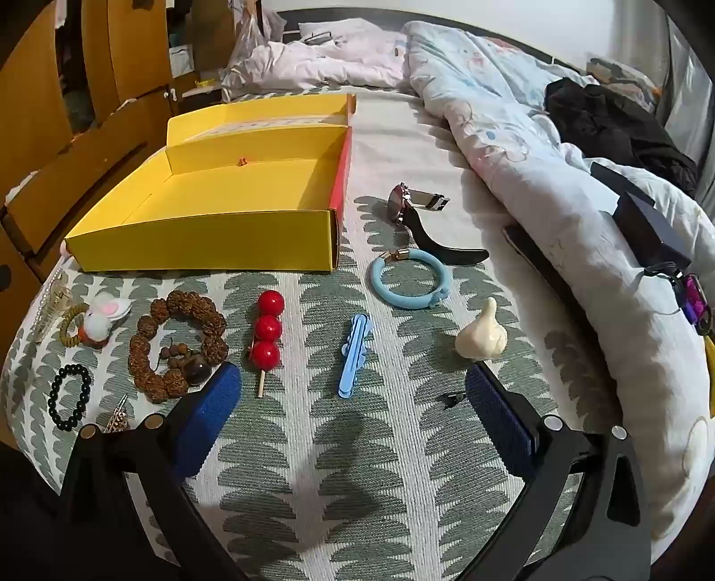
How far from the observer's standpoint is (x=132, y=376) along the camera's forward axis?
16.8 cm

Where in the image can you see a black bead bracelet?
(69, 395)

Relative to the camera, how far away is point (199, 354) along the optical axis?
0.171 metres

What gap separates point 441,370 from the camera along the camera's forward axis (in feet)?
0.565

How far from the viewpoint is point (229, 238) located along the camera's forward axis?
0.638 ft

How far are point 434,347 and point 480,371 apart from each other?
0.088 m

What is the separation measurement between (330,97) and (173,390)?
0.640m

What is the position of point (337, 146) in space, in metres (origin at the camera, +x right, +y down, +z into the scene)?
(-0.023, -0.209, 0.375)

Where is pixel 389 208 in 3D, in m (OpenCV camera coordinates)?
(0.039, -0.083, 0.282)

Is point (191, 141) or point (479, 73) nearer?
point (191, 141)

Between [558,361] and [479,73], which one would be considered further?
[479,73]

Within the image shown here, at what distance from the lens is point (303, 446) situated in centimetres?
14.4

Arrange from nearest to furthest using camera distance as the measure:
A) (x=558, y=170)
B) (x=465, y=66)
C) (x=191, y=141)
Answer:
(x=558, y=170) < (x=191, y=141) < (x=465, y=66)

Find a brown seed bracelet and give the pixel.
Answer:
(178,342)

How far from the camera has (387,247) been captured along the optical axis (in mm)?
250

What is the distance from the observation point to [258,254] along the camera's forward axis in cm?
20.6

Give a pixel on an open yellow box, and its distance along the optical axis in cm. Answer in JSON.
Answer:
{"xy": [201, 257], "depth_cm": 20.9}

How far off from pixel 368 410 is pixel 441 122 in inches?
24.88

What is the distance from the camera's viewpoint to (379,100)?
0.675 metres

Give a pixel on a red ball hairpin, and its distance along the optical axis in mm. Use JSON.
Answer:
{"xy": [267, 330], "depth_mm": 175}

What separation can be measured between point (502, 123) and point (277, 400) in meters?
0.521

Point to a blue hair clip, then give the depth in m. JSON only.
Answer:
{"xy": [355, 352], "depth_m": 0.174}

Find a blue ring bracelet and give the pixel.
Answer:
(411,279)
